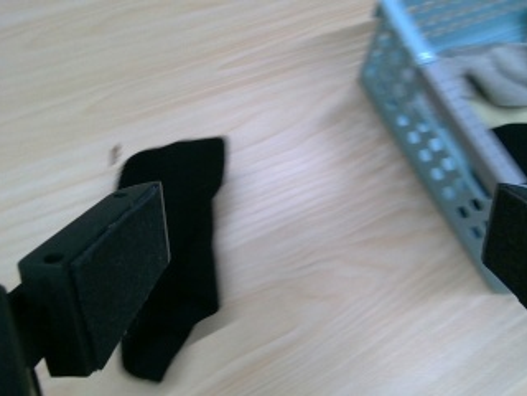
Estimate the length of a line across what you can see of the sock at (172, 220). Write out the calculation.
Physical span: about 13.4 cm
Edges: (172, 144), (172, 358)
Span in pixels = 358 - 144 = 214 px
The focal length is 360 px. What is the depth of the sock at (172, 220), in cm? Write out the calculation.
Depth = focal length * physical span / span in pixels = 360 * 13.4 / 214 = 22.5 cm
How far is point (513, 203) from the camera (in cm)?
8.6
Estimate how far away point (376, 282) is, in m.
0.233
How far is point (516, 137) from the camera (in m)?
0.263
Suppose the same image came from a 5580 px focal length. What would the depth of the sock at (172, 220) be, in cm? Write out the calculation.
Depth = focal length * physical span / span in pixels = 5580 * 13.4 / 214 = 349.4 cm
